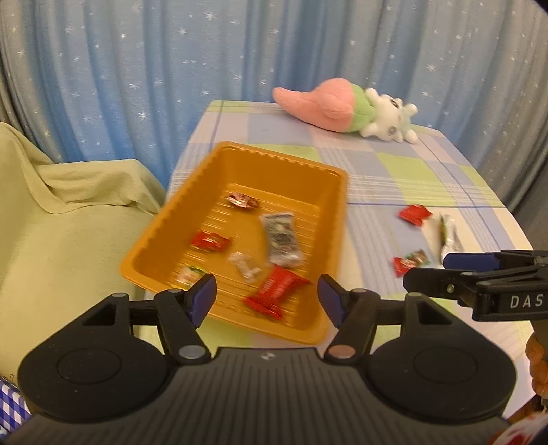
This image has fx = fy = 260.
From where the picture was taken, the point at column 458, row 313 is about 280mm away.
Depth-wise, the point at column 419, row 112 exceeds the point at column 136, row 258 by 508mm.
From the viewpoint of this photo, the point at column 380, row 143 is 592mm away.
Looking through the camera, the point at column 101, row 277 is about 629mm away.
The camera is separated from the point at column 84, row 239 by 710mm.
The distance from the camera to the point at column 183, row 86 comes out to 715mm.
